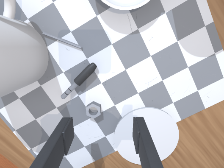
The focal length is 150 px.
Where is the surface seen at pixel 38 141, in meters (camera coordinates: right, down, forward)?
(-0.111, 0.087, 0.229)

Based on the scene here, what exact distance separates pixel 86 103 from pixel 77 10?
11.8cm

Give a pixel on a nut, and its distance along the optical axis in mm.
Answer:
(91,113), 210 mm

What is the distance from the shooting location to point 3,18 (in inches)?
5.90

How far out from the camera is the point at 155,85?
0.20 meters

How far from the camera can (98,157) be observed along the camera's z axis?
234 mm

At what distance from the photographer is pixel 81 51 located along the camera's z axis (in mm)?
196

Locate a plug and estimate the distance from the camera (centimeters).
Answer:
(80, 78), 19.3 centimeters

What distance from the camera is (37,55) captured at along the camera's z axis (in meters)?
0.17

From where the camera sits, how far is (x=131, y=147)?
0.732ft

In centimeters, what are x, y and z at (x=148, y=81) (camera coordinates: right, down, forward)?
(5.0, -0.3, 20.3)

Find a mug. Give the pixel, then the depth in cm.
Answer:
(9, 52), 12.8 cm

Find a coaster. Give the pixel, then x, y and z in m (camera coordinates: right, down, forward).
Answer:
(157, 129), at (0.067, 0.067, 0.215)

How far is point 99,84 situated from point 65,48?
0.06 m

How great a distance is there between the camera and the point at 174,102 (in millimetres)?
209

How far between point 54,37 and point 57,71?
0.04m

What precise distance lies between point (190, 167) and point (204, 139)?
5.5 cm

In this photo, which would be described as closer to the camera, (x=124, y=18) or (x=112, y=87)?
(x=124, y=18)

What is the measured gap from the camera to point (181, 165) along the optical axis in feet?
0.77
